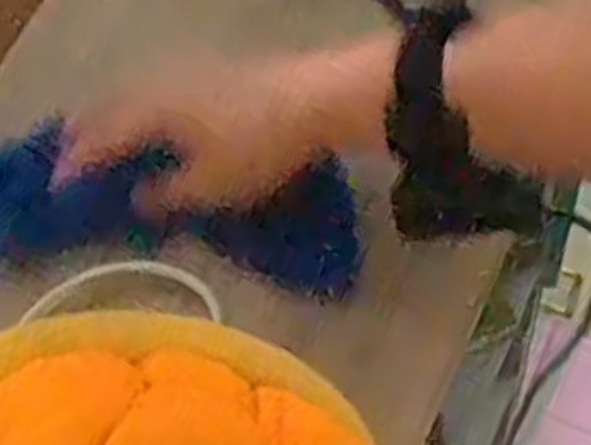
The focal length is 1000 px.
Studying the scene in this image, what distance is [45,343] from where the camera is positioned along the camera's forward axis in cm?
42.9

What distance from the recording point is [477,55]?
0.39m

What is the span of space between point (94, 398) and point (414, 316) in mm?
344

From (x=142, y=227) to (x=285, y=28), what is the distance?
0.16 m

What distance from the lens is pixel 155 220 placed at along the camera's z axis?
521 mm

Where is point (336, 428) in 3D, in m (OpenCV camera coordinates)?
(0.017, 0.084, 0.405)

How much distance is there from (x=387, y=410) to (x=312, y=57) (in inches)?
10.32

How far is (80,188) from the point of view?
52.0 cm

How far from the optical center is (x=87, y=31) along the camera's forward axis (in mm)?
632

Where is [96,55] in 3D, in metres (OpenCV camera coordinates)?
(-0.119, -0.100, 0.633)

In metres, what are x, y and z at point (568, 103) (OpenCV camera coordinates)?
(0.105, -0.046, 0.383)

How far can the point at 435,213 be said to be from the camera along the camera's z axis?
0.46m

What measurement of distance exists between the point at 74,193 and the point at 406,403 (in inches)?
11.94

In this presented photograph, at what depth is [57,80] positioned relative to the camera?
64.0 cm

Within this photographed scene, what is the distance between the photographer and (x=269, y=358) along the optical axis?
42.3cm

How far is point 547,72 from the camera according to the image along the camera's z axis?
0.38m
